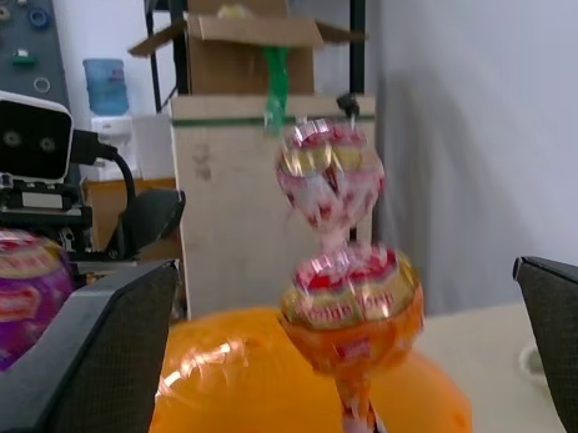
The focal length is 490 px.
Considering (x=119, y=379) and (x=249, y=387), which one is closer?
(x=119, y=379)

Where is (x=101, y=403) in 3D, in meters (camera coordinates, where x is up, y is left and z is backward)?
(-0.026, 0.026, -0.068)

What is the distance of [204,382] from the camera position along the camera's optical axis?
16.2cm

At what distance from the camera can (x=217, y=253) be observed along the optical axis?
3.226ft

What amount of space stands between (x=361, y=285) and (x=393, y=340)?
0.01 m

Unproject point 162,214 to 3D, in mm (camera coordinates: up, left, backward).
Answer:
(1, 63, -255)

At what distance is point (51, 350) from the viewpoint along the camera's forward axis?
2.61 inches

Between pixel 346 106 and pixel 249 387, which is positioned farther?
pixel 346 106

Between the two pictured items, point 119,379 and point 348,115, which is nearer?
point 119,379

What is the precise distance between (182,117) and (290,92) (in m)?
0.21

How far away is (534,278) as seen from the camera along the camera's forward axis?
9.4 centimetres

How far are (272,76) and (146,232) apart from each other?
754 millimetres

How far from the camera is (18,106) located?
276mm

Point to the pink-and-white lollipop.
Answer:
[328,177]

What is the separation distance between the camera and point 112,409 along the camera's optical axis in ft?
0.23

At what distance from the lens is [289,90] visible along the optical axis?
981 mm

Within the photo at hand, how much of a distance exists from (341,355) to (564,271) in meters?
0.05

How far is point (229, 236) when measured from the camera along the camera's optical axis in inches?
38.67
